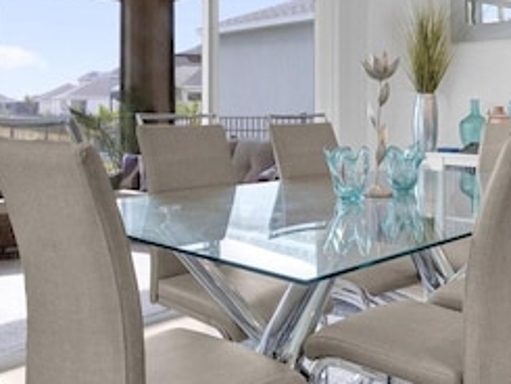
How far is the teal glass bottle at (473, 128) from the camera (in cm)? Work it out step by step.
Edges: (478, 99), (464, 150)
Physical span ≈ 31.8 cm
Apparent span = √((478 - 464)² + (150 - 99)²) = 53 px
Focal length ≈ 650 px
Depth = focal length × physical span / apparent span = 650 × 31.8 / 53 = 390.0 cm
